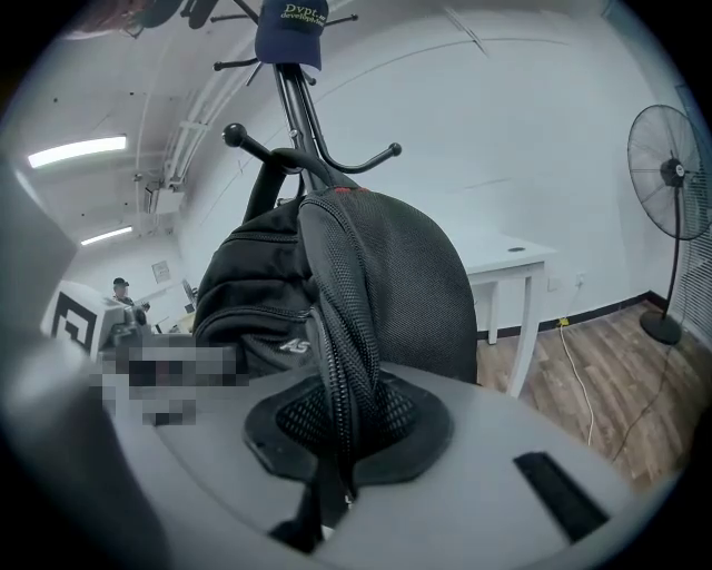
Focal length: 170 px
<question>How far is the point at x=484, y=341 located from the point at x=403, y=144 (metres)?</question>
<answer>1.467 m</answer>
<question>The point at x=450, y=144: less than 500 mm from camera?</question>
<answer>no</answer>
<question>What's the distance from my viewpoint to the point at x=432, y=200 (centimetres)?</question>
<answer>93.7 cm</answer>
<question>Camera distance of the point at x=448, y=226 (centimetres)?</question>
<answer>94.5 cm</answer>
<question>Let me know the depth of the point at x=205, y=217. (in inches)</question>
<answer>85.8 in</answer>
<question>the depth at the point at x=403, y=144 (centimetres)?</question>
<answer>87.8 cm</answer>
